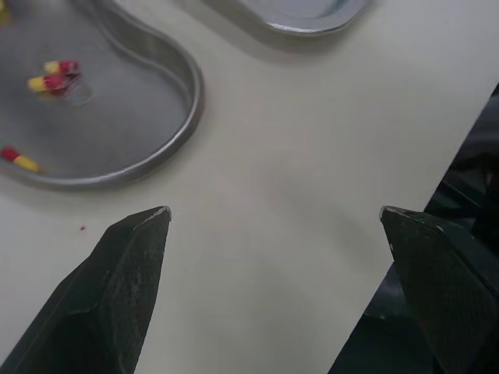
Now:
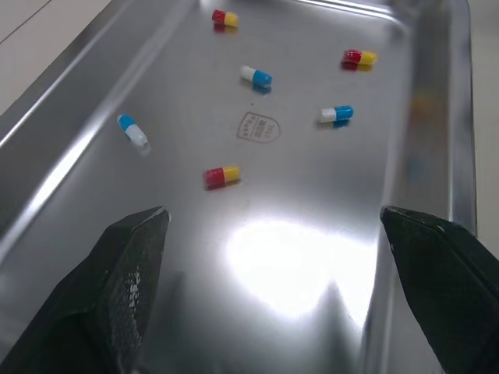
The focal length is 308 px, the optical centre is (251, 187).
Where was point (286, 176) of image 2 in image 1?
out of view
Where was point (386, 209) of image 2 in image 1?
on the gripper
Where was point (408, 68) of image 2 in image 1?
out of view
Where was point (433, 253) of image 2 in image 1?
on the gripper
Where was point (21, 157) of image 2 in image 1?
out of view
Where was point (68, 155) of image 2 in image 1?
out of view
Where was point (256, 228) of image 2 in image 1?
out of view
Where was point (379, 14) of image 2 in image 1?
out of view
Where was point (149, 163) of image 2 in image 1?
out of view
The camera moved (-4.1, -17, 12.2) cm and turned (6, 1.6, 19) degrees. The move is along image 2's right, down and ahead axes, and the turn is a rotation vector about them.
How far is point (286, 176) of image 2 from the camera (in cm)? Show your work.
Match in image 1: out of view, so can't triangulate
Depth ≈ 15.8 cm
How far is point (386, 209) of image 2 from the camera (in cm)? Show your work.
Match in image 1: it moves with the camera, so can't triangulate
Depth ≈ 10.0 cm
